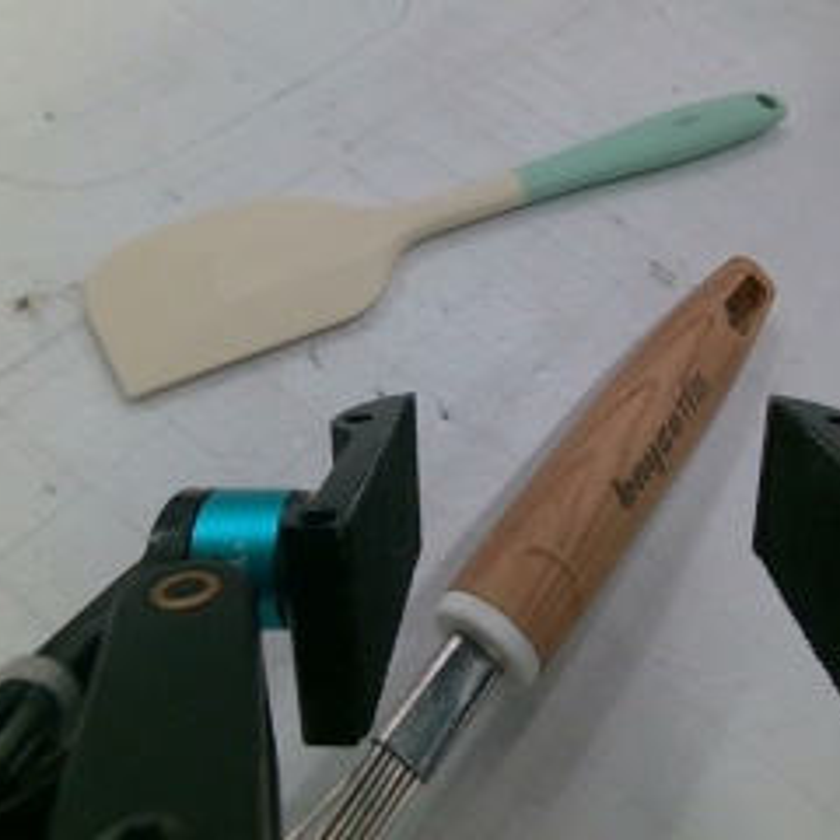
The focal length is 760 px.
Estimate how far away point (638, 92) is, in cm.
23.8
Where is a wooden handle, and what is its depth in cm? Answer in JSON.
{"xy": [551, 551], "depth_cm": 12.7}
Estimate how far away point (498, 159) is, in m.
0.21
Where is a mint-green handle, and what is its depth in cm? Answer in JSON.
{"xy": [680, 134], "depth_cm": 21.8}
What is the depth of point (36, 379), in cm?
14.7
